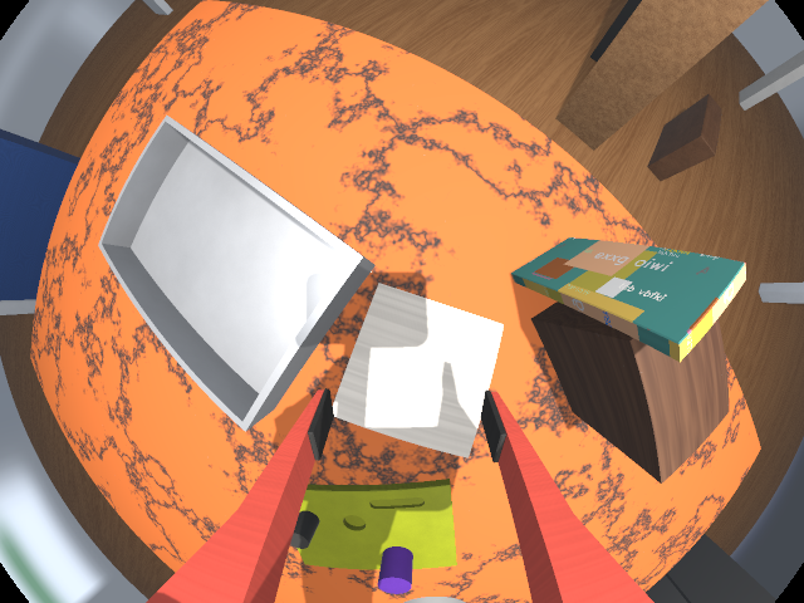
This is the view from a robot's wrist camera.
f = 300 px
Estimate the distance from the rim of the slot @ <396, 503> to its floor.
about 0.004 meters
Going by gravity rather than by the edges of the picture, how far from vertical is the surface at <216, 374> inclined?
about 0°
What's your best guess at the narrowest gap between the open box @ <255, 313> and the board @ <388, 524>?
about 0.073 meters
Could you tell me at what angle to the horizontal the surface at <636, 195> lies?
about 0°
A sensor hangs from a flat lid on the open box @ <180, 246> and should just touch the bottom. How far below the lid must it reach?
about 0.041 meters
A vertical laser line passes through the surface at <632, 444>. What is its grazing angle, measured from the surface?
about 0°
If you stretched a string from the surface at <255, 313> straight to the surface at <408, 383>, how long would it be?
about 0.126 meters
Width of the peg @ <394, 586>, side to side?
about 0.028 meters
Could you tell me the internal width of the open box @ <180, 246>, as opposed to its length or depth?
about 0.130 meters
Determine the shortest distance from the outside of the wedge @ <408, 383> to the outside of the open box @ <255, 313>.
about 0.009 meters
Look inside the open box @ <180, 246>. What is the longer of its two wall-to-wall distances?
about 0.227 meters
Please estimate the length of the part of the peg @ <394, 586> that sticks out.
about 0.038 meters
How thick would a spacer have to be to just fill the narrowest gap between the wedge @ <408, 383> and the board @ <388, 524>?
about 0.042 meters
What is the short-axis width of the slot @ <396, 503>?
about 0.011 meters
